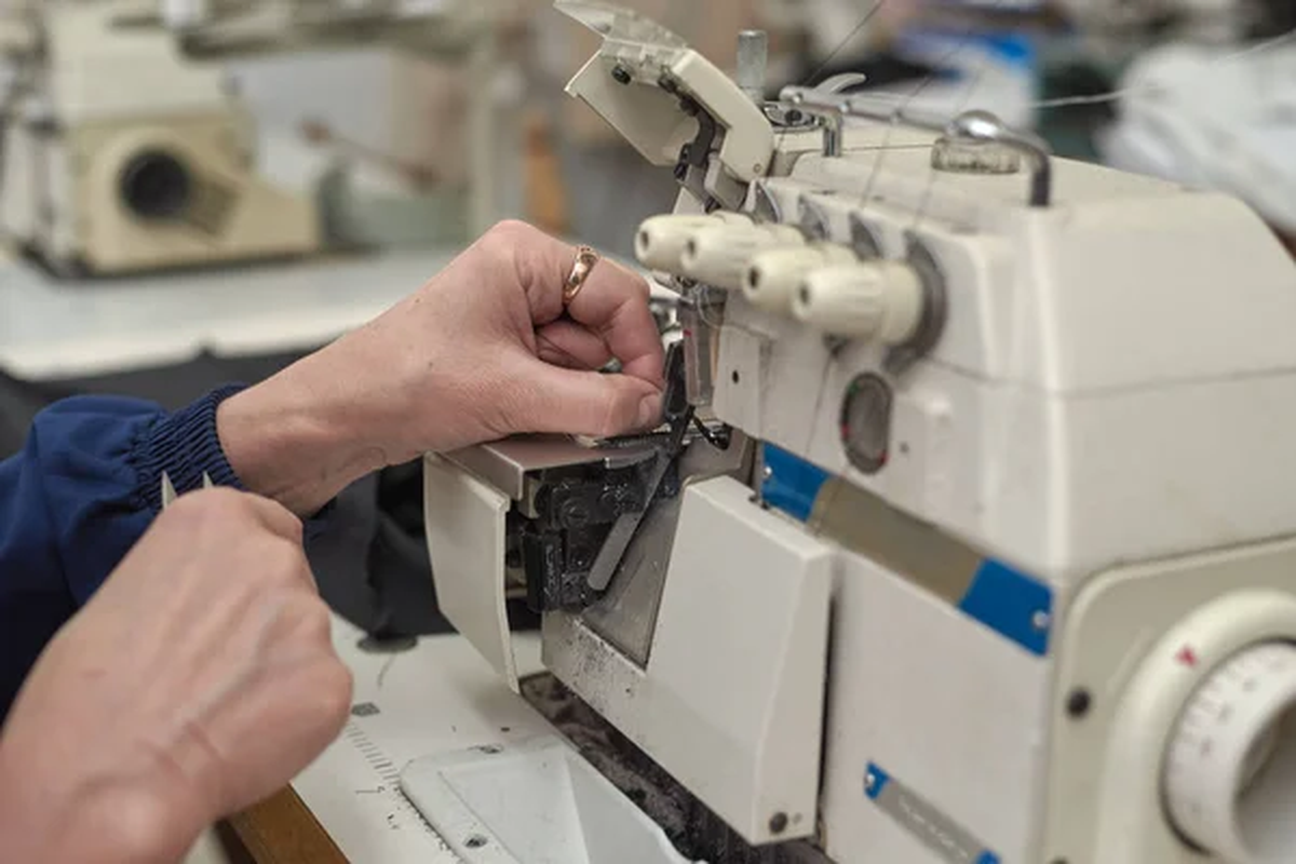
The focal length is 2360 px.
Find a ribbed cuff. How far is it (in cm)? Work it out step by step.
Pixel: (193, 454)
Endpoints: (141, 437), (333, 508)
Span in pixels = sqrt((333 - 141)**2 + (508 - 437)**2) = 205 px
Physical span ~ 6.5 cm
Depth = focal length * physical span / span in pixels = 2360 * 6.5 / 205 = 74.8 cm
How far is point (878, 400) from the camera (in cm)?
58.6
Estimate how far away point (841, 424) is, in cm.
59.8
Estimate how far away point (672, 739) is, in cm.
65.1
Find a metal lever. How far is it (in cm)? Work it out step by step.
Pixel: (655, 476)
Endpoints: (601, 590), (681, 344)
Span in pixels = sqrt((681 - 601)**2 + (590 - 344)**2) = 259 px
Physical span ~ 7.5 cm
Depth = focal length * physical span / span in pixels = 2360 * 7.5 / 259 = 68.3 cm
